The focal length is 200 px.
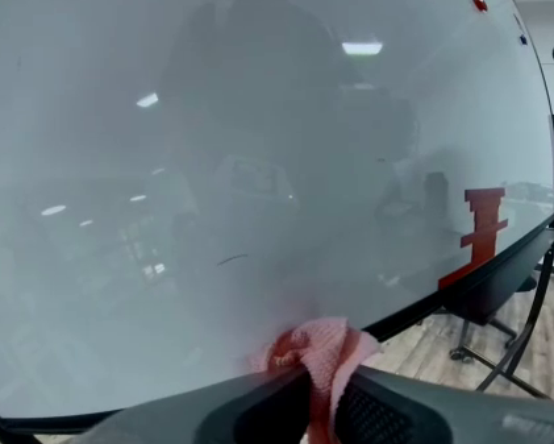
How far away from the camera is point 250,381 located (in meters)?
0.067

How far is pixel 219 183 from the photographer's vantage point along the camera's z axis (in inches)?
3.57

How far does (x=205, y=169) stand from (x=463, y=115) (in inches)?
8.10

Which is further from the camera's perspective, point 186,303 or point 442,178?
point 442,178

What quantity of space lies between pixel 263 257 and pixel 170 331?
0.204ft

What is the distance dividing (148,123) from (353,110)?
10.1 cm

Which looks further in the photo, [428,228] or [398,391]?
[428,228]

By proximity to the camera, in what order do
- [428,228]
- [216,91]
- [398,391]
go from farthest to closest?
[428,228]
[216,91]
[398,391]

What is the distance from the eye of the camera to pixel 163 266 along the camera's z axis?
8.7 cm

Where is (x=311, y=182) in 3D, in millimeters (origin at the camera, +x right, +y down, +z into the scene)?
(17, -20, 99)

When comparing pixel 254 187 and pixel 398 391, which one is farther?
pixel 254 187

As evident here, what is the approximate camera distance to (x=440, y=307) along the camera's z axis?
121mm

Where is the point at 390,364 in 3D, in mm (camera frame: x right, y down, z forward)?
(609, 769, 792)

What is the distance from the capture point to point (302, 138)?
3.82 inches

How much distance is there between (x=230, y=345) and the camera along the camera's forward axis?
0.095m

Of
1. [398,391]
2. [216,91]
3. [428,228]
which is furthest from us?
[428,228]

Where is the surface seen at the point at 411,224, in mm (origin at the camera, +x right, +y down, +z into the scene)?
(89, -1, 116)

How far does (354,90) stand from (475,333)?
148.0 centimetres

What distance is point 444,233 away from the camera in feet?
0.409

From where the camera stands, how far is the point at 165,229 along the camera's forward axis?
87 mm

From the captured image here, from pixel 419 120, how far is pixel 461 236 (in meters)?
0.106

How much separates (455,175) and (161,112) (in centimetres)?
19.7

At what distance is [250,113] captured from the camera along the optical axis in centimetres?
9.1
